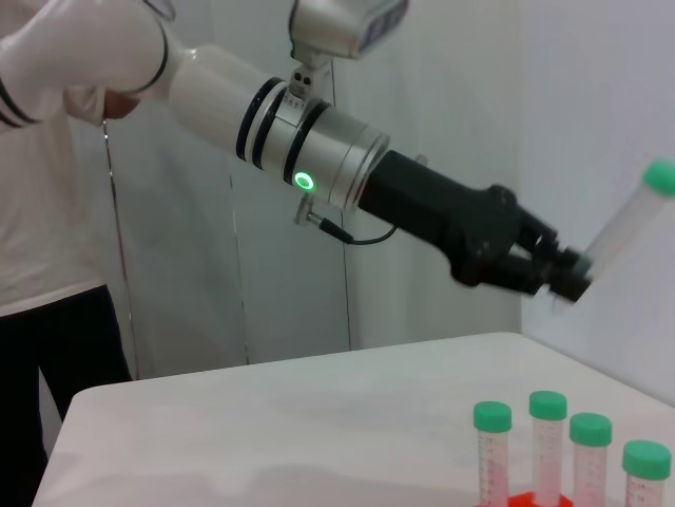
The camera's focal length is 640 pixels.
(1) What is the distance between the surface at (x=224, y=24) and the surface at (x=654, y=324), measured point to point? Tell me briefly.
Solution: The 3D distance between the surface at (x=224, y=24) and the surface at (x=654, y=324) comes to 168.8 centimeters.
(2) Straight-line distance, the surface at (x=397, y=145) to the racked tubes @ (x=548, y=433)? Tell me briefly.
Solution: Measured point to point, the surface at (x=397, y=145) and the racked tubes @ (x=548, y=433) are 122.0 centimeters apart.
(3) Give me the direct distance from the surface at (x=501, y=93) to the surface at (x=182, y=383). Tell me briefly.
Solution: Between the surface at (x=501, y=93) and the surface at (x=182, y=383), the distance is 67.6 centimeters.
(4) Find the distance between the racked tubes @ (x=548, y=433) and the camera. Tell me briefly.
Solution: The z-distance from the camera to the racked tubes @ (x=548, y=433) is 38.9 centimeters.
